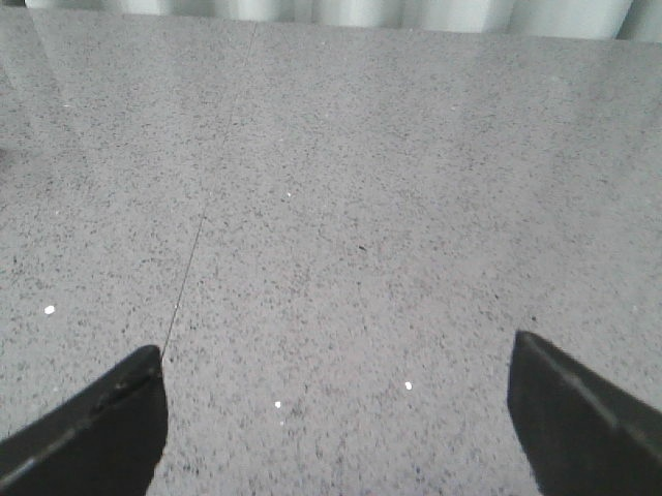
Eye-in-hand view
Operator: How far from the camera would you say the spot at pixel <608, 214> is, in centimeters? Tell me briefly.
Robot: The estimated depth of the spot at pixel <608, 214> from the camera is 41.4 centimeters.
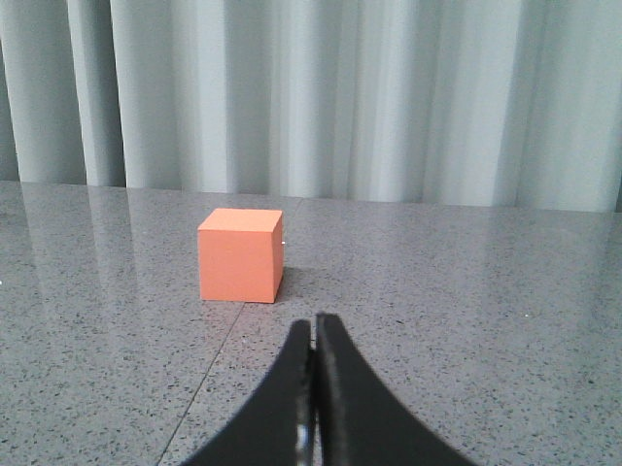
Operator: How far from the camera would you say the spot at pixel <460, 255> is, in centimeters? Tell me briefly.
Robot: The estimated depth of the spot at pixel <460, 255> from the camera is 49.9 centimeters.
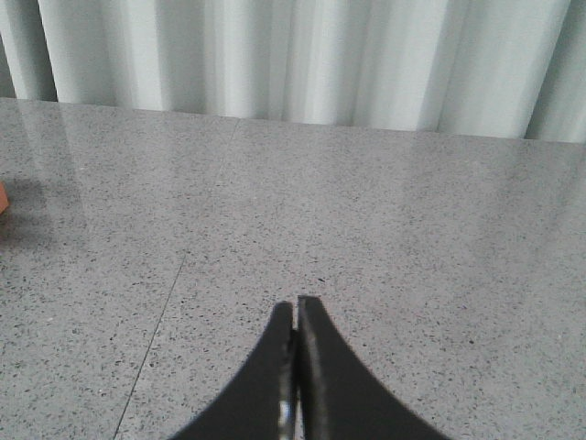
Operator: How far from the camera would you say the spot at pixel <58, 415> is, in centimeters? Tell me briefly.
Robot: The estimated depth of the spot at pixel <58, 415> from the camera is 27.3 centimeters.
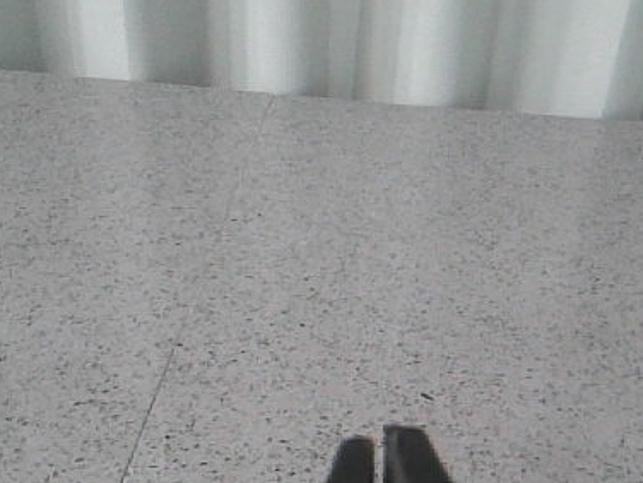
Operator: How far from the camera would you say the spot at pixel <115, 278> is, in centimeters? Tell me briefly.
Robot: The estimated depth of the spot at pixel <115, 278> from the camera is 46.1 centimeters.
